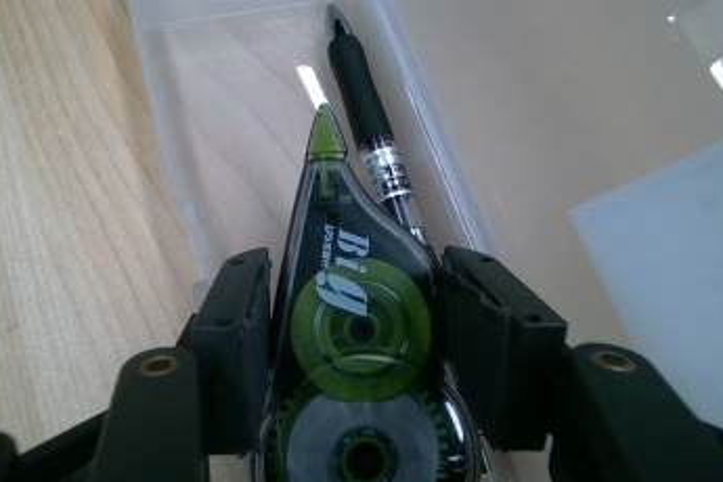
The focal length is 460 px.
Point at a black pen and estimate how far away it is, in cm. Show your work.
Location: (369, 122)
Endpoints: (352, 133), (386, 121)
Apparent span = sqrt((386 - 352)**2 + (133 - 121)**2) = 36 px
Physical span ~ 1.0 cm
Depth = focal length * physical span / apparent span = 460 * 1.0 / 36 = 12.8 cm
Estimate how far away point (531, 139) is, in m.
0.155
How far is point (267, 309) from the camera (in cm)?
9.1
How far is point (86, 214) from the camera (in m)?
0.129
